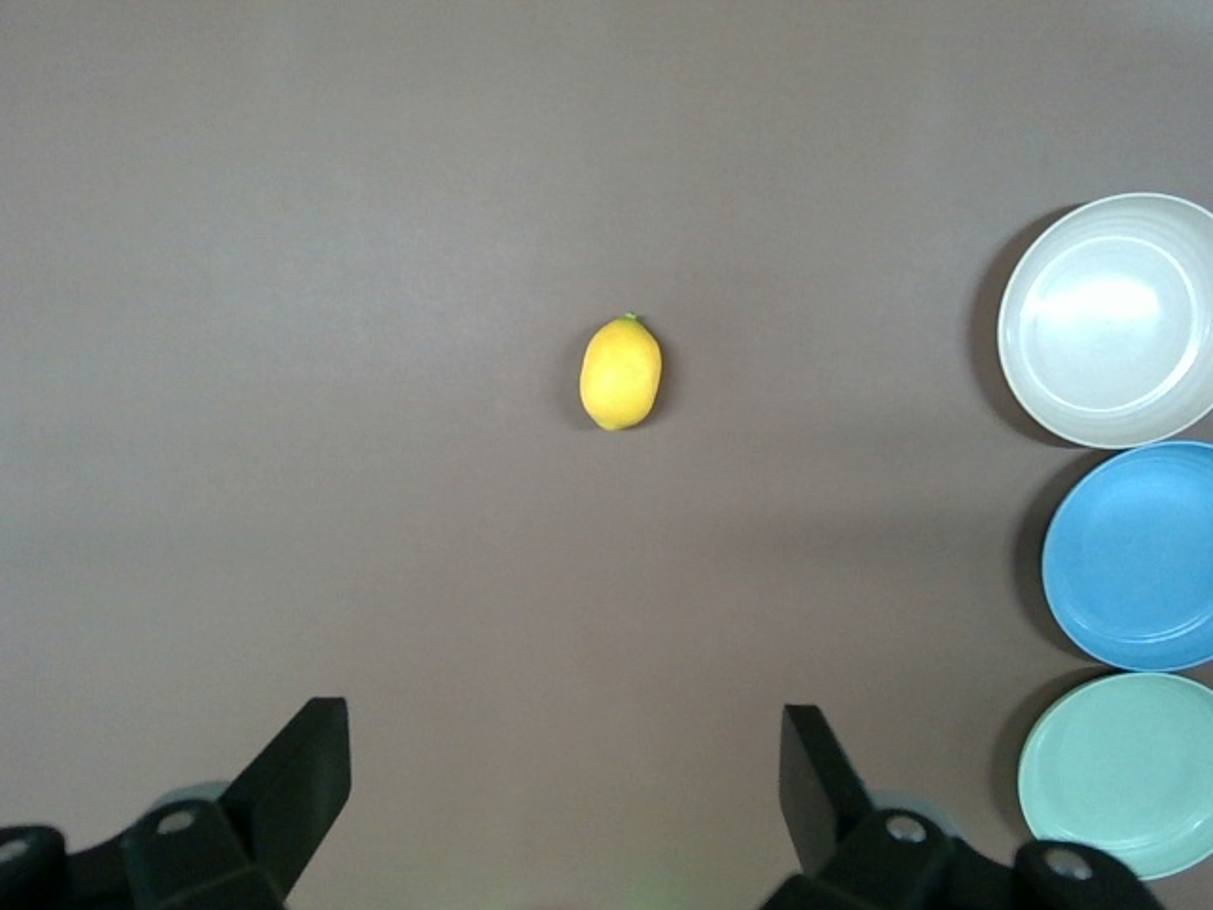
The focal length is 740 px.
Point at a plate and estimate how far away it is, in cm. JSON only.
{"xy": [1105, 345], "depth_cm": 59.2}
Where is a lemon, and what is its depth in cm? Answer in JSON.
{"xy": [620, 368], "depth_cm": 56.3}
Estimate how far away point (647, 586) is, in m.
0.65
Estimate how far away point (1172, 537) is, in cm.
61.8
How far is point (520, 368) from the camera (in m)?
0.62
